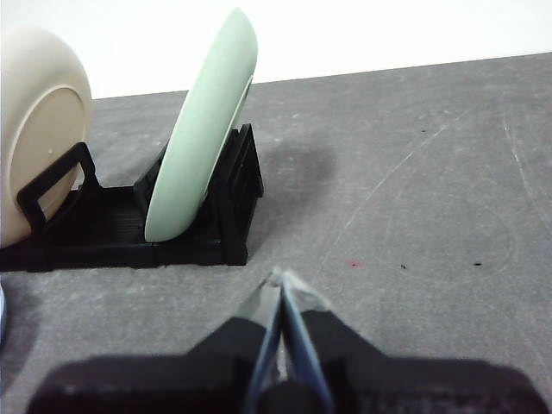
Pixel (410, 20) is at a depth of 665 millimeters.
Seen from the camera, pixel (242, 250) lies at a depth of 319 millimeters.
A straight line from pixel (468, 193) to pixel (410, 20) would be 431 millimeters long.
